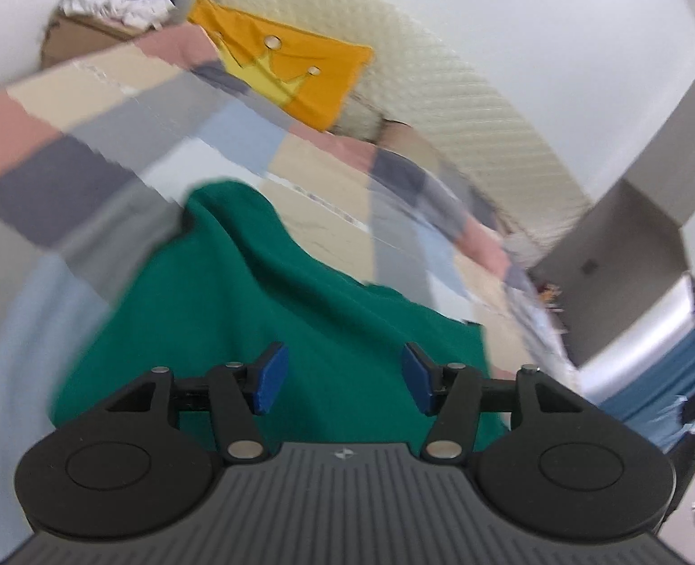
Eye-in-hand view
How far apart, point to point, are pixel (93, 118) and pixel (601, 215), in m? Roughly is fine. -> 1.94 m
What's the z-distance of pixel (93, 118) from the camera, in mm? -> 371 mm
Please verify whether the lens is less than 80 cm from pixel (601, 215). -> No
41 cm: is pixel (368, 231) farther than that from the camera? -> Yes
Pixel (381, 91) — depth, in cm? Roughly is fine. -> 105 cm
